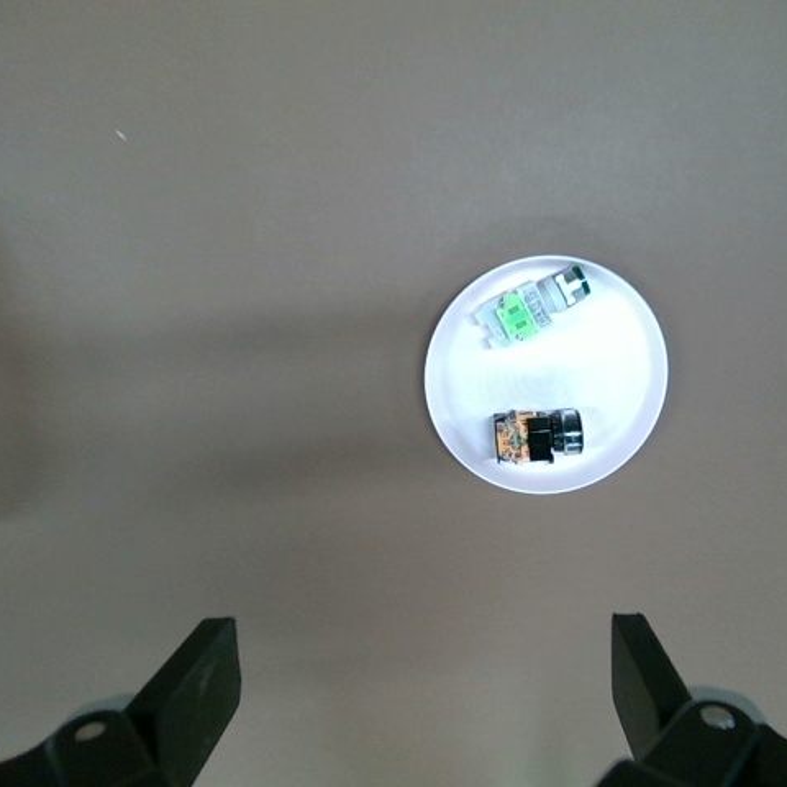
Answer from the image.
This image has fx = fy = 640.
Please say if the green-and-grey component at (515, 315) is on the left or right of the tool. Pretty sure it's right.
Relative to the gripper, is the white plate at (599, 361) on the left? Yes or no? No.
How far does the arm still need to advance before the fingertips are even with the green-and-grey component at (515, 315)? Roughly 30.0 centimeters ahead of the tips.
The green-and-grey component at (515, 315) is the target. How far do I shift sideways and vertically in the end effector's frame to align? You'd move 4.9 centimeters to the right and 8.3 centimeters up.
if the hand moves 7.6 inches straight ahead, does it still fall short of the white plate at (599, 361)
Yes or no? Yes.
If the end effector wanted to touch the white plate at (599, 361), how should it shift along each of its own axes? The TCP reaches the white plate at (599, 361) after a tool-frame translation of 11.7 centimeters to the right, 4.8 centimeters up and 33.5 centimeters forward.
